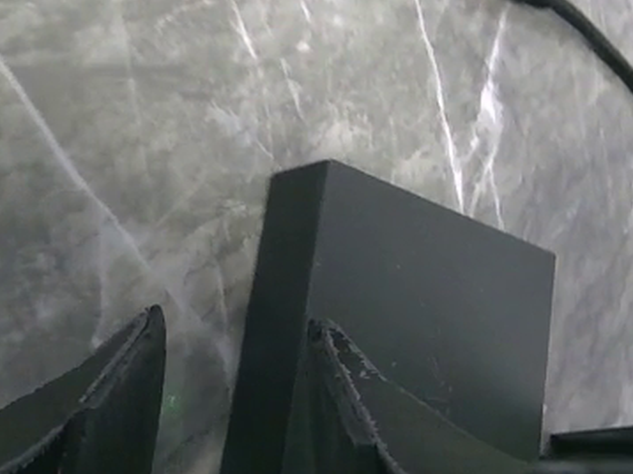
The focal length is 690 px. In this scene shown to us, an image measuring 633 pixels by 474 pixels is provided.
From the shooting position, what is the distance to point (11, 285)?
146 mm

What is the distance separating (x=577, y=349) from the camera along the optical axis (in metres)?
0.281

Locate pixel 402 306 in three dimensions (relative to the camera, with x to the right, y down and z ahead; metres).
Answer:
(0.022, 0.018, 0.184)

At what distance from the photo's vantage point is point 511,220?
261 mm

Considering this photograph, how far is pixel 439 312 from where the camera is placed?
0.193 m

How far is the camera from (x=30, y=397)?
0.309 ft

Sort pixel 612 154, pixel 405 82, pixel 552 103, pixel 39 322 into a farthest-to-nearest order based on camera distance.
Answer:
pixel 612 154 > pixel 552 103 > pixel 405 82 > pixel 39 322

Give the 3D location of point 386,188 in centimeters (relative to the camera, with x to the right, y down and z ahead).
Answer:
(1.8, -1.3, 18.8)

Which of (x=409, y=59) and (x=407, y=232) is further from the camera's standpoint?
(x=409, y=59)

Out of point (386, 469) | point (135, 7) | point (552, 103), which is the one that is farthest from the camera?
point (552, 103)

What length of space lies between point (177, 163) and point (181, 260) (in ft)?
0.081

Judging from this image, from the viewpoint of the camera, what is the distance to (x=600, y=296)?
29.5 cm

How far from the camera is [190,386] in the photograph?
171mm

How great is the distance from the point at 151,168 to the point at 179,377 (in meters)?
0.052

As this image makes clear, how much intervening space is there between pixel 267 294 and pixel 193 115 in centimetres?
5.0

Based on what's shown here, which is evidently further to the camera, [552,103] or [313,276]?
[552,103]

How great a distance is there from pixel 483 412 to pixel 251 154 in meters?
0.097

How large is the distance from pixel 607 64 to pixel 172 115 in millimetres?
221

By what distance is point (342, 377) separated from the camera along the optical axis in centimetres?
10.7

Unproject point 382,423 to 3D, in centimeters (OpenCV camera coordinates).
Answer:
(0.8, 2.4, 8.9)

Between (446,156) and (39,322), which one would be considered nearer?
(39,322)

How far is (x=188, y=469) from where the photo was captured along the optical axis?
0.169 metres

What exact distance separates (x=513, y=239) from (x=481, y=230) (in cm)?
1.5
